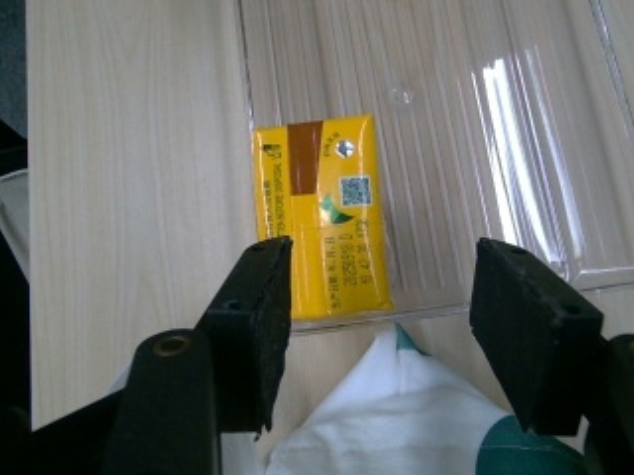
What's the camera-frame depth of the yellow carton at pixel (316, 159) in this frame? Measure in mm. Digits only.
138
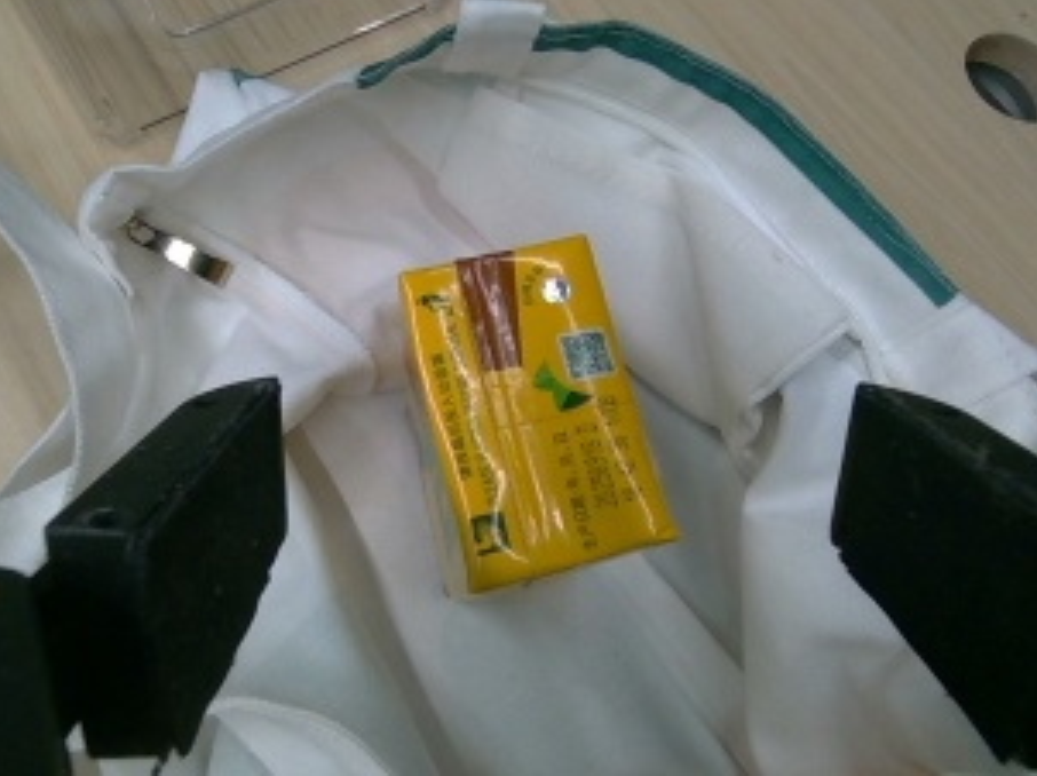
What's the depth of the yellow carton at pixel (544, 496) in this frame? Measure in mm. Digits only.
136
